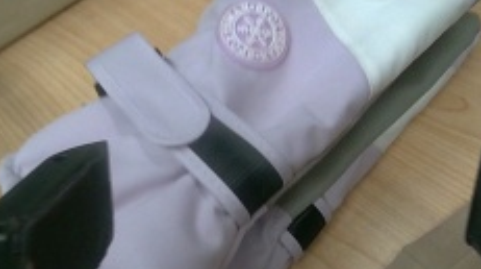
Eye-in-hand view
**Question:** If this picture were rotated 90 degrees clockwise, which of the white-and-lilac glove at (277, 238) or the round badge would be further left?
**Answer:** the white-and-lilac glove

**Question:** In a coordinate system for this image where y increases upward, would the white-and-lilac glove get a higher y value than the round badge?
**Answer:** no

